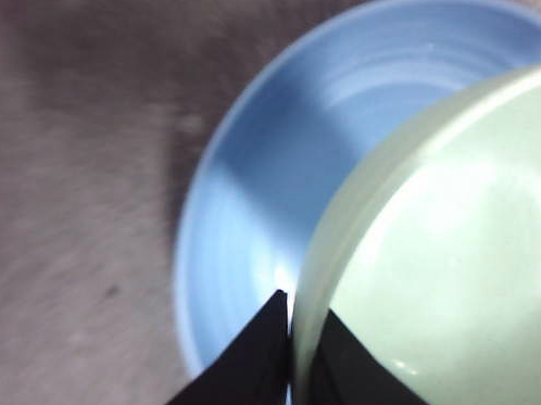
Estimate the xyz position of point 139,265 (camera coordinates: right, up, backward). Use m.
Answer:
(-0.050, -0.024, -0.193)

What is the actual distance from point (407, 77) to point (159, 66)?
9.7 centimetres

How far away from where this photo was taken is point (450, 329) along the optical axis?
0.165 m

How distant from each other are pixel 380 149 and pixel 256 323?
47mm

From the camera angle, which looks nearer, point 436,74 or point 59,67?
point 59,67

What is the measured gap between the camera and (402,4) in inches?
6.67

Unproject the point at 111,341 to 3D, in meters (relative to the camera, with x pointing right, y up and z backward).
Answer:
(-0.061, -0.053, -0.196)

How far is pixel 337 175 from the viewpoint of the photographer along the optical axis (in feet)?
0.649

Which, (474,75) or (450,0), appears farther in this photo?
(474,75)

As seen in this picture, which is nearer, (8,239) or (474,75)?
(8,239)

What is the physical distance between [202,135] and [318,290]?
110 millimetres

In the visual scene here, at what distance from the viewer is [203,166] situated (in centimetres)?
16.5

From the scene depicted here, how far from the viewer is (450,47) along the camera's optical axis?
193 millimetres

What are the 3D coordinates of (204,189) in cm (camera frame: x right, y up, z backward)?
(-2.2, 0.4, -16.9)

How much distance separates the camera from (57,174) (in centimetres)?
18.0

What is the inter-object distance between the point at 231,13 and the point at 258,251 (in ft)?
0.297

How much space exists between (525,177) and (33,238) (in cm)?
16.8

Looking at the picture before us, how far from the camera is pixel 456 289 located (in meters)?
0.164

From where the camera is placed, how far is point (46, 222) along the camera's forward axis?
7.20 inches

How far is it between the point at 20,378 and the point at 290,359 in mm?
136

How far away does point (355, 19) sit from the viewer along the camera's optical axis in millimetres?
167
